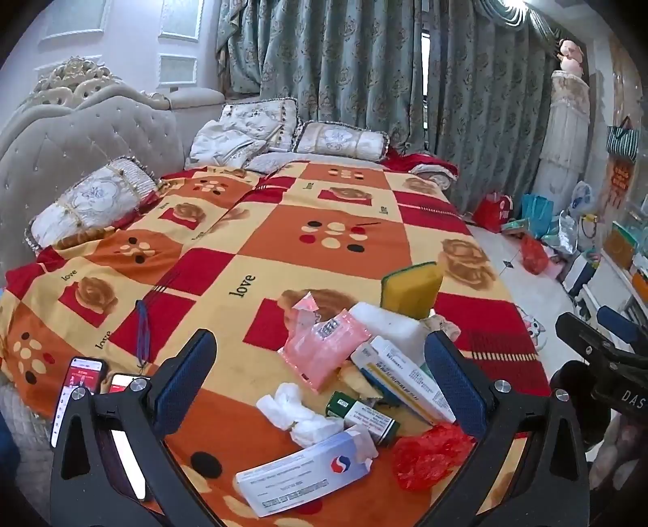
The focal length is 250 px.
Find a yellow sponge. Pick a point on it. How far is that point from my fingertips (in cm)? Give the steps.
Where the fingertips would meet: pixel (320, 330), depth ≈ 13.1 cm
Yellow sponge: pixel (410, 290), depth ≈ 23.1 cm
Forward = object depth - fingertip depth = 23.1 - 13.1 = 10.0 cm
Right of the fingertips ≈ 8.7 cm
Down from the fingertips ≈ -1.1 cm
Total distance = √(forward² + right² + down²) = √(10.0² + 8.7² + (-1.1)²) = 13.3 cm
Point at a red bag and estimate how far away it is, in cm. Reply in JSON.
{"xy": [491, 215], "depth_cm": 179.7}
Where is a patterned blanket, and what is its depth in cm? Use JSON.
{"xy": [228, 247], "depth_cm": 47.9}
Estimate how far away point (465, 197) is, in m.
1.982
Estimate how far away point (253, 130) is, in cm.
162.2
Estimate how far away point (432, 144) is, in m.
1.792
